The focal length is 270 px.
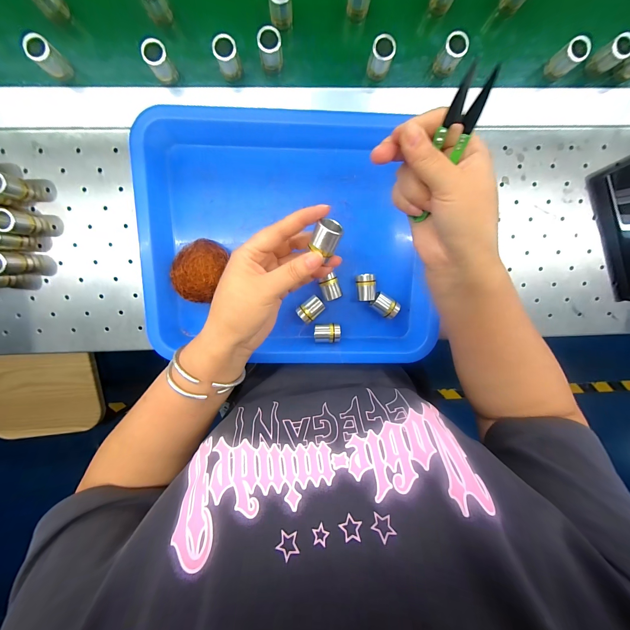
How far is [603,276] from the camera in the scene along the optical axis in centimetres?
33.5

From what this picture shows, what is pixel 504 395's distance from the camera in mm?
255

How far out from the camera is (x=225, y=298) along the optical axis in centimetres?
20.8

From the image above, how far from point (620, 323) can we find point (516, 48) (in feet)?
1.162

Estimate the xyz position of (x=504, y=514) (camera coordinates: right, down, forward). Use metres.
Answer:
(0.118, 0.124, 0.166)

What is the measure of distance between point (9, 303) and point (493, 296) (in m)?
0.506

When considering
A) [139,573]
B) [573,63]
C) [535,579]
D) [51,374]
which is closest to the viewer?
[535,579]

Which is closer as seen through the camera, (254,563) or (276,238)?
(254,563)

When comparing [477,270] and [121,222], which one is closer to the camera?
[477,270]

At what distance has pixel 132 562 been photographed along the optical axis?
16.9 cm

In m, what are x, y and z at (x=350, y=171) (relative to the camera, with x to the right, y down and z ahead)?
(0.039, -0.159, 0.296)

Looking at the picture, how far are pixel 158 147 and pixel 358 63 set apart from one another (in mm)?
241

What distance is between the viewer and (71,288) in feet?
1.023

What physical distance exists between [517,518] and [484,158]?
0.237m

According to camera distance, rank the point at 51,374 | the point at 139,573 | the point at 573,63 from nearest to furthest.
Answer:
the point at 139,573, the point at 573,63, the point at 51,374

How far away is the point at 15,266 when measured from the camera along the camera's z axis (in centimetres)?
28.6

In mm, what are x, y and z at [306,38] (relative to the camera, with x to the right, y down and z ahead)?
(-9, -303, 294)

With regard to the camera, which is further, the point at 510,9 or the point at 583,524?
the point at 510,9

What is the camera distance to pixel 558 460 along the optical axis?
0.696ft

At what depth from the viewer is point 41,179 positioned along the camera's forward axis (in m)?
0.295

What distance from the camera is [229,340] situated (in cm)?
21.3

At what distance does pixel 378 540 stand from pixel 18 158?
1.584 ft

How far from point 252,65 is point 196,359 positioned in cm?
31.8
